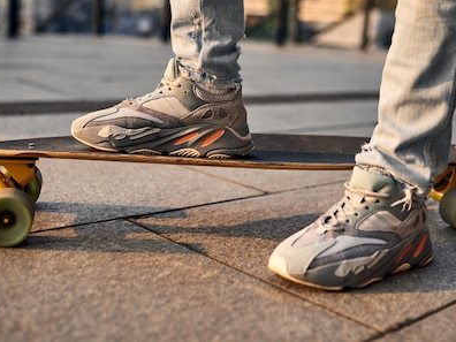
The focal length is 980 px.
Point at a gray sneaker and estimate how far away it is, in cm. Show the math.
Position in the image: (171, 121)
Endpoints: (71, 126), (244, 119)
Size in pixels = sqrt((244 - 71)**2 + (126 - 119)**2) = 173 px
True size ~ 28.6 cm
Depth = focal length * true size / size in pixels = 980 * 28.6 / 173 = 162.0 cm
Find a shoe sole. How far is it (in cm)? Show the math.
Position in the image: (181, 142)
Endpoints: (77, 139), (252, 142)
Size in pixels = sqrt((252 - 77)**2 + (142 - 139)**2) = 175 px
True size ~ 29.0 cm
Depth = focal length * true size / size in pixels = 980 * 29.0 / 175 = 162.4 cm
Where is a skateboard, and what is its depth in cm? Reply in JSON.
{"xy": [268, 152], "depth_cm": 169.5}
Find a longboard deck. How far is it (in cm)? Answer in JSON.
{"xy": [259, 157], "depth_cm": 164.7}
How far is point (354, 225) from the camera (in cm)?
142.9
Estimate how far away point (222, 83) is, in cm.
164.6
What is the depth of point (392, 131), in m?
1.421
